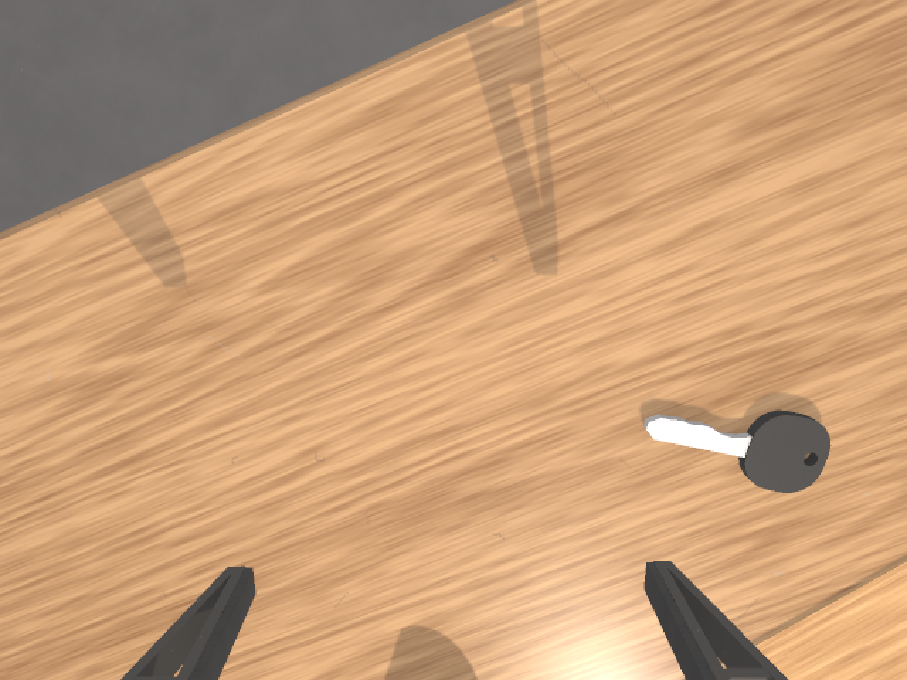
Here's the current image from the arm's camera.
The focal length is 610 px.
to point at the key located at 758,448 how must the gripper move in left right and up down
Give it in centimetres. A rough figure will do.

8 centimetres to the right, 1 centimetre up.

Is the point at 834,609 rightward of where the gripper currently is?

Yes.

Can you tell how far the key located at 758,448 is from the camera? Give it in centimetres. A rough figure will do.

Approximately 17 centimetres.

Is the point at 547,278 on the gripper's line, within 5 centimetres?

No.

Along the hand's own axes, what displacement gets it to the point at 431,182? Give it in centimetres. A rough figure will do.

0 centimetres to the left, 8 centimetres up, 5 centimetres forward.

What advance is still needed to bring the fingertips level with the point at 547,278? Give it in centimetres. A rough figure will do.

Approximately 4 centimetres.

